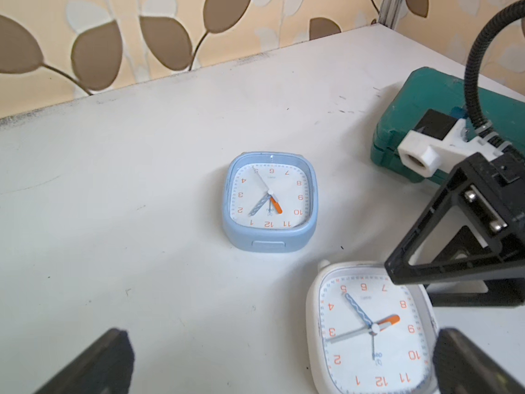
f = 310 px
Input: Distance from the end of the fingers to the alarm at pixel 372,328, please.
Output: 14.9cm
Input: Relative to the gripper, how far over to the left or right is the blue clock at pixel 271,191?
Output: 1.2cm left
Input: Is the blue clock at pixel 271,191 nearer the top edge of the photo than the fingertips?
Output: yes
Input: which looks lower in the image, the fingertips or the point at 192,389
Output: the point at 192,389
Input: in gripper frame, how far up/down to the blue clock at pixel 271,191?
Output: 6.3cm down
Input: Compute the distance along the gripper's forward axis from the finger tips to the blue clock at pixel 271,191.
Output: 19.3cm
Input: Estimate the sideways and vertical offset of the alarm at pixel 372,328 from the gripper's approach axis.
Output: 6.3cm right, then 10.4cm down
